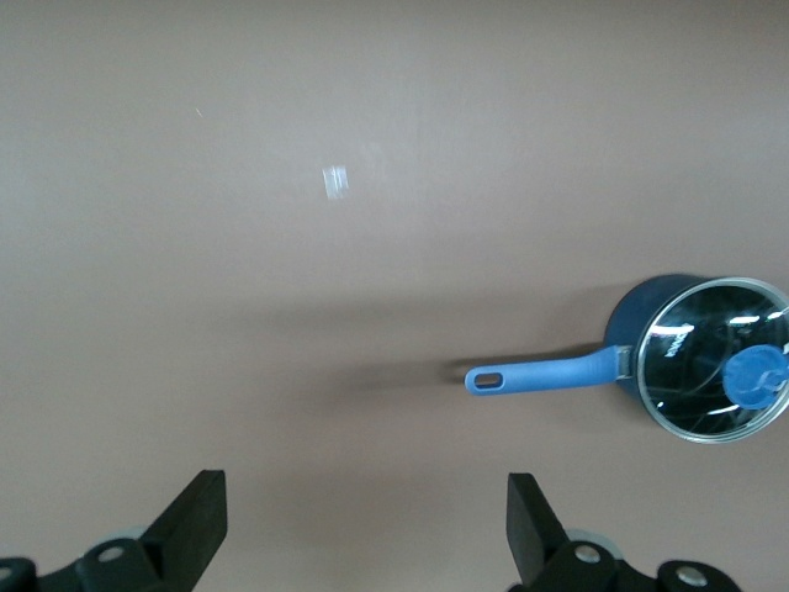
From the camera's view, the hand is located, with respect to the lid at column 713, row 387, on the left.
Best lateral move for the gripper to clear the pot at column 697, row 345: left.
